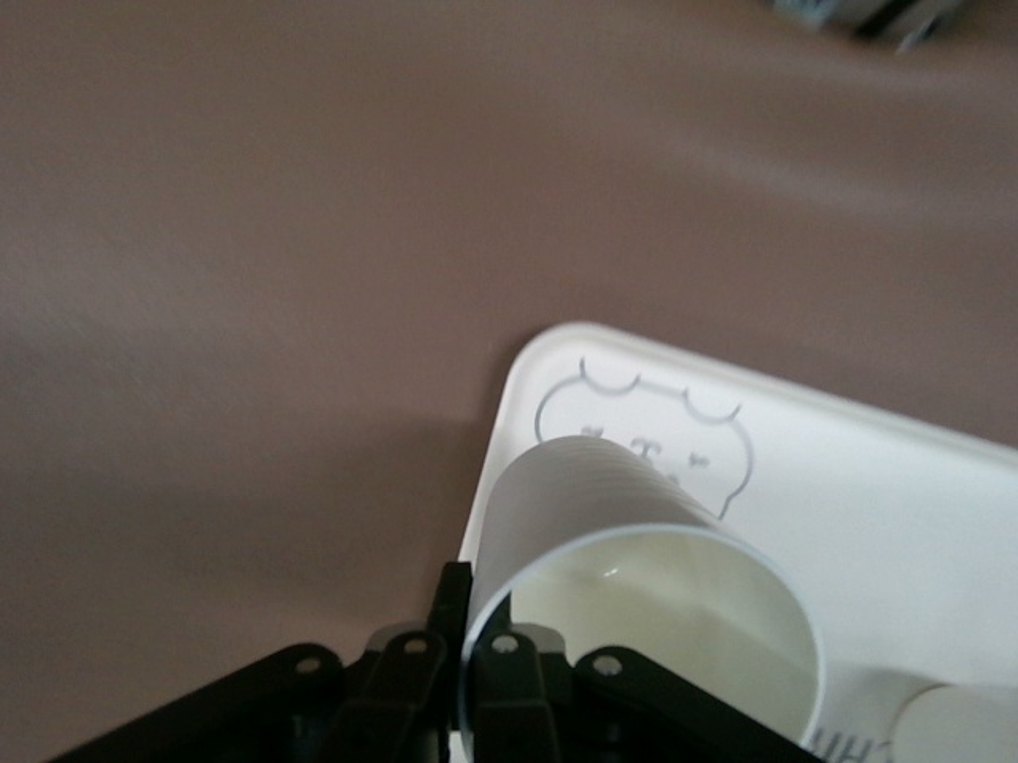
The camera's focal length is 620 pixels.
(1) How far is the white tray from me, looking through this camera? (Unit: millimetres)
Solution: The range from the camera to the white tray is 289 millimeters.
